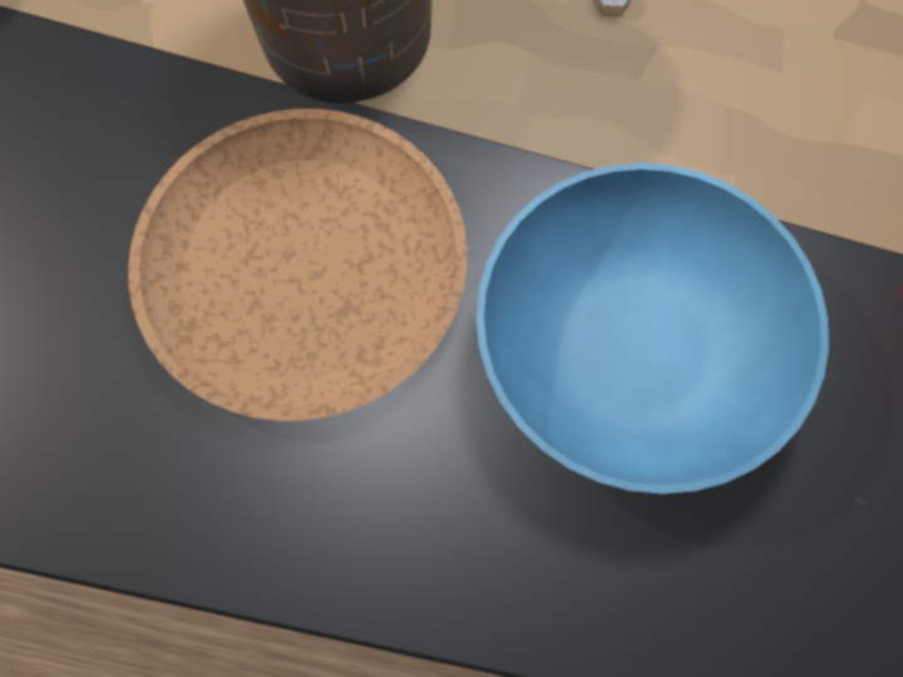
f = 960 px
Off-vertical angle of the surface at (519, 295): 44°
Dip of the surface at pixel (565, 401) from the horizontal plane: 30°
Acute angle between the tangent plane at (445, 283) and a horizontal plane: 40°
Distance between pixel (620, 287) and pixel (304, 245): 141 mm
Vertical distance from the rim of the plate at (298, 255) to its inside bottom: 11 mm
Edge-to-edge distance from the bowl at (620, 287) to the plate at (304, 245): 17 mm
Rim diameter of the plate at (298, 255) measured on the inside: 137 mm
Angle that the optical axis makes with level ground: 71°
